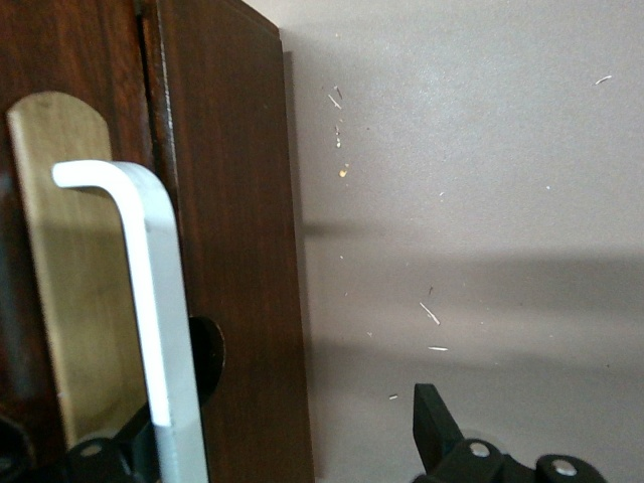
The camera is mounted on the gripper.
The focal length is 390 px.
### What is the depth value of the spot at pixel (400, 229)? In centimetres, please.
23.7

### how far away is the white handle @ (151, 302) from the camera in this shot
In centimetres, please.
10.9

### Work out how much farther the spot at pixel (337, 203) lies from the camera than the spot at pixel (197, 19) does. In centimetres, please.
8.4

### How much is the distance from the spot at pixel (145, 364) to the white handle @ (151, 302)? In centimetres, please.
1.9

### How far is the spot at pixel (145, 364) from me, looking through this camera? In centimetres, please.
11.2

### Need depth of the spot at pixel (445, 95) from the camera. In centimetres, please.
21.5

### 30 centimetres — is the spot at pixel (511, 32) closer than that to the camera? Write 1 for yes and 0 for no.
1

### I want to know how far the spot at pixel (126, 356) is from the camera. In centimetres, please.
13.5

